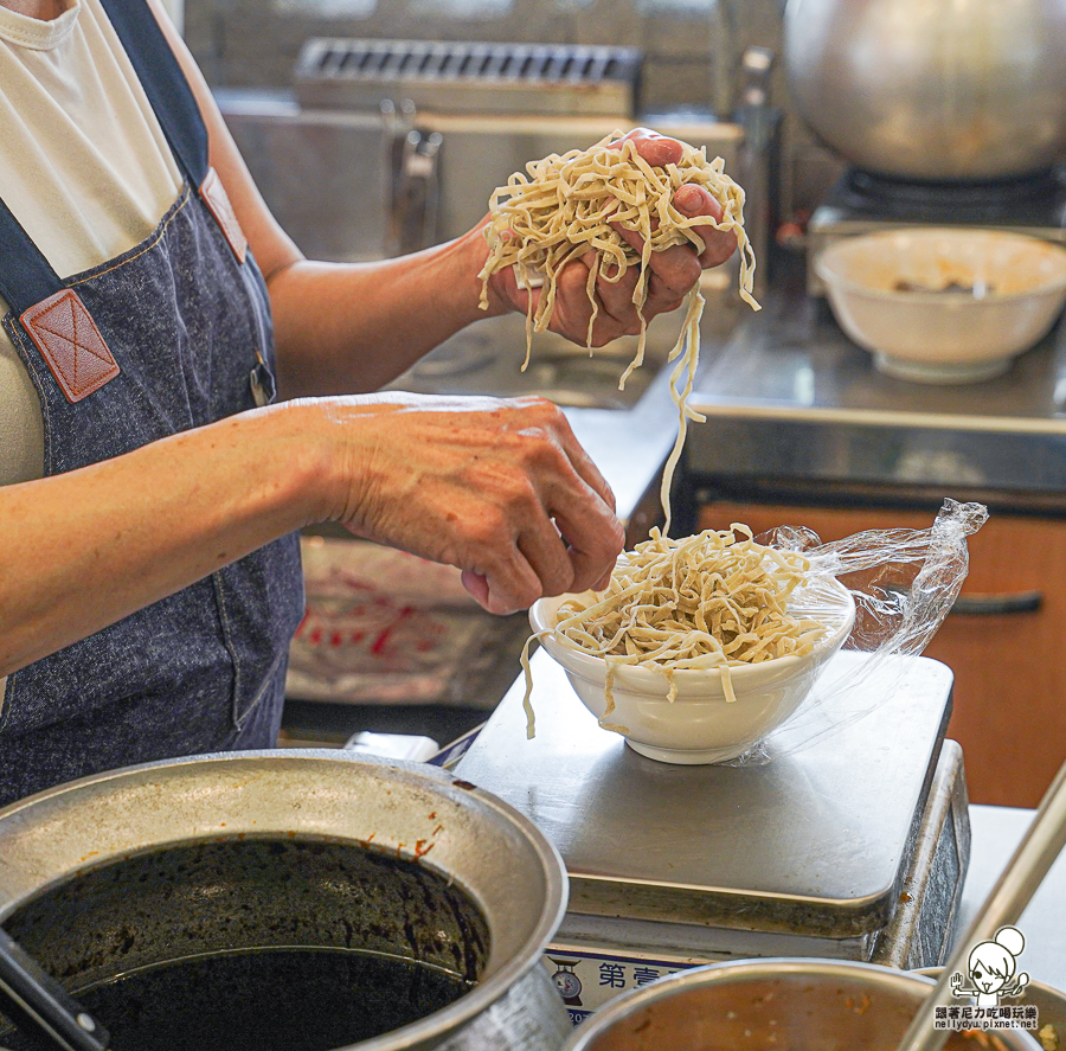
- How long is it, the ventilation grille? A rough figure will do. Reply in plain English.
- I'd put the ventilation grille at 35cm.
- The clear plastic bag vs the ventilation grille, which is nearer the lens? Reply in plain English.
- The clear plastic bag is nearer.
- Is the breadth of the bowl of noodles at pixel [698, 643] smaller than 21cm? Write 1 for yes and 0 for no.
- 1
